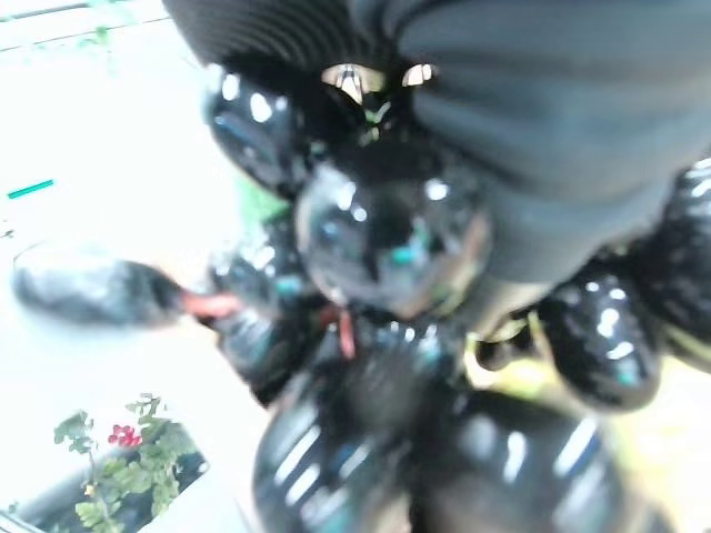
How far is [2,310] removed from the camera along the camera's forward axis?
0.253 feet

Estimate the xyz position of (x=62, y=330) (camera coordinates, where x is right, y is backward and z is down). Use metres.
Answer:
(-0.065, -0.075, 0.010)

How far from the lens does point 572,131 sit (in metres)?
0.045

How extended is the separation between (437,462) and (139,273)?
0.069 meters

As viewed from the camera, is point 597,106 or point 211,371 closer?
point 597,106

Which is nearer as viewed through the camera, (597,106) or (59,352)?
(597,106)

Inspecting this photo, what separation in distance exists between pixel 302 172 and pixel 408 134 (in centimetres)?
2.2

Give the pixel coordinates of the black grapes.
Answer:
(388, 239)

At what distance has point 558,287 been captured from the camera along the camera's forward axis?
0.256 ft

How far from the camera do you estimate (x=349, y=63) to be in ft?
0.257

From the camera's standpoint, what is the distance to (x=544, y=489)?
0.213ft

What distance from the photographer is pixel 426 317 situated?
64 millimetres

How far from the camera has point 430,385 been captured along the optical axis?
65 millimetres

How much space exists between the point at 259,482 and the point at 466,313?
5.0cm

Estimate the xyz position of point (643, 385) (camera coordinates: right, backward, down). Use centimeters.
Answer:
(5.8, -7.2, 2.1)

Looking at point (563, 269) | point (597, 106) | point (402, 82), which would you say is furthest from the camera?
point (402, 82)

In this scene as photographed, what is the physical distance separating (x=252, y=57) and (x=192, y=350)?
61 mm

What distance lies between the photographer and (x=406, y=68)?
0.238 ft
